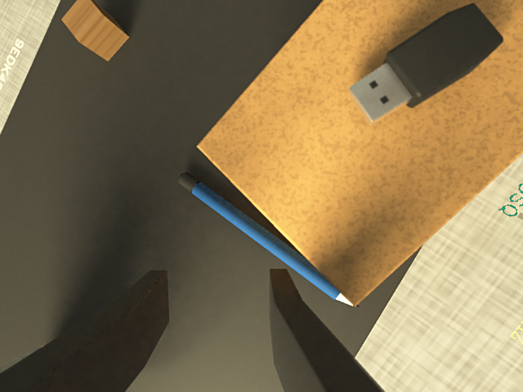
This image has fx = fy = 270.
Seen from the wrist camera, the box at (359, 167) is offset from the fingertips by 4.6cm right.
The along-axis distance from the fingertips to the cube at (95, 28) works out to 10.1cm.
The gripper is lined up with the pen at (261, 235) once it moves 1.9cm right and 1.0cm up.
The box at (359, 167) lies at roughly 8.2cm from the camera.
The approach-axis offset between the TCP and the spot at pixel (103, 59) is 12.7cm.
